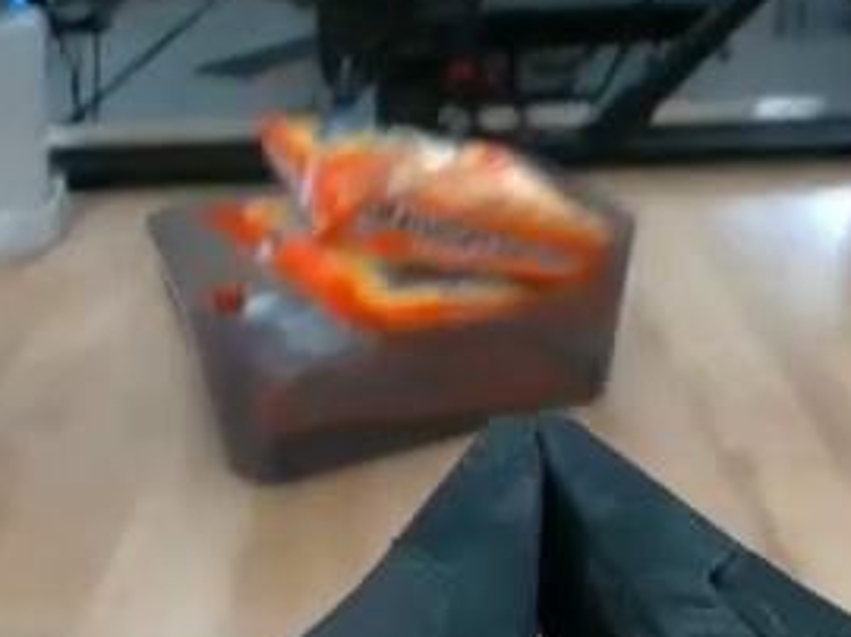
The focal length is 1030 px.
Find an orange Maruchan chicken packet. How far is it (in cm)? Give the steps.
Location: (427, 203)
Edges: (300, 185), (606, 225)
Span in the image = √((606 - 300)² + (225 - 185)²) = 309 px
True span ≈ 12.9 cm
Depth = focal length · true span / span in the image = 1030 · 12.9 / 309 = 43.0 cm
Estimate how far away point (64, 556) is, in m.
0.372
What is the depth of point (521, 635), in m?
0.064
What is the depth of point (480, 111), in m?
0.789
